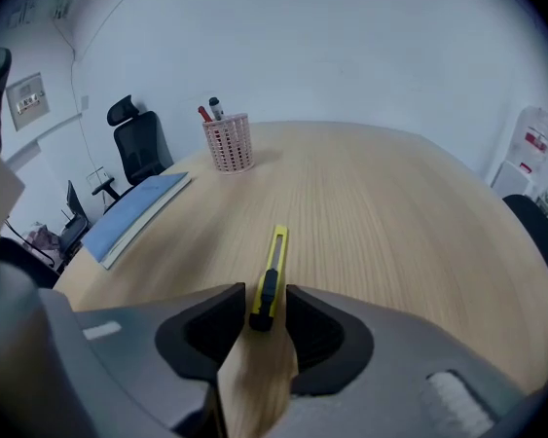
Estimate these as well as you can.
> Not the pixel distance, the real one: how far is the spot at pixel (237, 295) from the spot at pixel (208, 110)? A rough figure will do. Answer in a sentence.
The distance of the spot at pixel (237, 295) from the spot at pixel (208, 110) is about 98 cm.
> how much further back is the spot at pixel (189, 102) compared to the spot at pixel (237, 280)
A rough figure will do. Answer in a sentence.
Taking the spot at pixel (237, 280) as the reference, the spot at pixel (189, 102) is farther away by 55 cm.
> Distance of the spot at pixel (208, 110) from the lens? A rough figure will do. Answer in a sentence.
Seen from the camera, the spot at pixel (208, 110) lies at a depth of 69 cm.
